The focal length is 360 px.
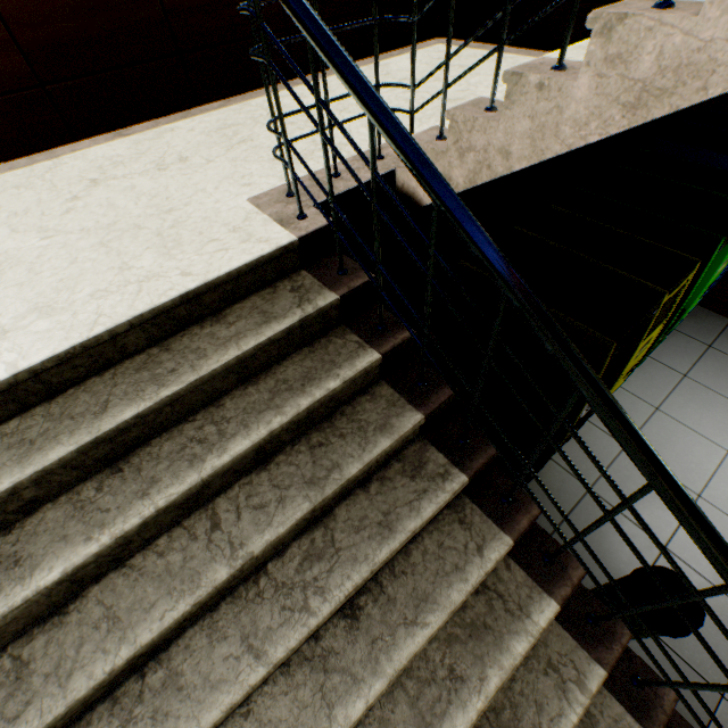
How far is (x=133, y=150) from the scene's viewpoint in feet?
8.55

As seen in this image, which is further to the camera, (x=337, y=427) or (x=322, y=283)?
(x=322, y=283)

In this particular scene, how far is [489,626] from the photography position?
1577 mm

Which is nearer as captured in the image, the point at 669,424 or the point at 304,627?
the point at 304,627

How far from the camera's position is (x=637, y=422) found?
9.49ft

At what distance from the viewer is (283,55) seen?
1.26 m

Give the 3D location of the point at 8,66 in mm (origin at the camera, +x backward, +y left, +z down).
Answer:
(-2391, 2335, -1954)

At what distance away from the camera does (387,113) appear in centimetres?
104

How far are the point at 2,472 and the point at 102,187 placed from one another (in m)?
1.81

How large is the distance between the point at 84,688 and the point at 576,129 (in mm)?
2481

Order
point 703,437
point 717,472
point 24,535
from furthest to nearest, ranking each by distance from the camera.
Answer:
point 703,437 → point 717,472 → point 24,535

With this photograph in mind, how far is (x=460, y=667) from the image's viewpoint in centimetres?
150

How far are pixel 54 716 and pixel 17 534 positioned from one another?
57 cm

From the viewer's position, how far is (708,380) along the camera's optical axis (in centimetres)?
309

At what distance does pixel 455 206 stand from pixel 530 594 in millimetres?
1678

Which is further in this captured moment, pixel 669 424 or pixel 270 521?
pixel 669 424

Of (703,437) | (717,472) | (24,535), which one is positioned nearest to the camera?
(24,535)

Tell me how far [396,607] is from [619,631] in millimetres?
1077

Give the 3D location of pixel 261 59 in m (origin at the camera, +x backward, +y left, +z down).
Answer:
(-1.38, 0.39, -1.15)

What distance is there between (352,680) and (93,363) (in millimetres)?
1580

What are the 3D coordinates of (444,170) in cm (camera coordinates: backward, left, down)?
(-186, -41, -99)

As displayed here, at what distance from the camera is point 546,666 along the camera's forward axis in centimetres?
161

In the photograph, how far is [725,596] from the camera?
215cm
